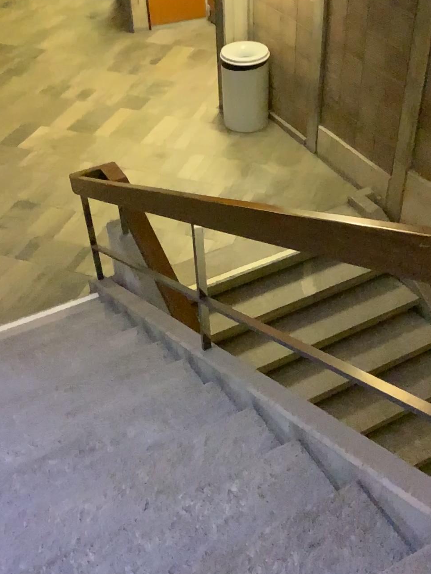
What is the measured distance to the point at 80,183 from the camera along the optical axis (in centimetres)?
382

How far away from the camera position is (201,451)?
8.59 feet

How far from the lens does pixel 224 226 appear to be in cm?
240

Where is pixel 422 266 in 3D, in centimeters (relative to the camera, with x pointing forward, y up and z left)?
(151, 4, -44)

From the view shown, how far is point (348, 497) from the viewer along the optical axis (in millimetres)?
2103

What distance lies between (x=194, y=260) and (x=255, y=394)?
0.60 metres

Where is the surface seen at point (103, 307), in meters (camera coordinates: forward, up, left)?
(4.67, -0.13, 0.72)

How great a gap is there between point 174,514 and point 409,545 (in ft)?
2.46

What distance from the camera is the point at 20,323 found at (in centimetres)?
477

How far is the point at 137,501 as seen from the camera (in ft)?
7.93

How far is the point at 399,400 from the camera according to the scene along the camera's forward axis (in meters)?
1.83

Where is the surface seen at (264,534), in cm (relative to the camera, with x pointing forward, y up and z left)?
(209, -73, -15)

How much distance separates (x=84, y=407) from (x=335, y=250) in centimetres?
181

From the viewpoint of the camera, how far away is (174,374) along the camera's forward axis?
10.9 ft

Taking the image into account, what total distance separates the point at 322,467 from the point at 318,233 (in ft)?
2.65

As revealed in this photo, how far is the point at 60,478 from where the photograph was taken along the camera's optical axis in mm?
2691
